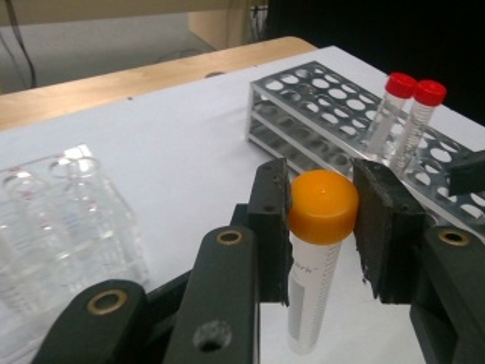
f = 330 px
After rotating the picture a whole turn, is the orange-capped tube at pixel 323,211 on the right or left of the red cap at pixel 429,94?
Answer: left
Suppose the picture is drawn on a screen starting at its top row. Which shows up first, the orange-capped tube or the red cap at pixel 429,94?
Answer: the red cap
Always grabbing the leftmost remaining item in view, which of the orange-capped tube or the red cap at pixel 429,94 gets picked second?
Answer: the red cap
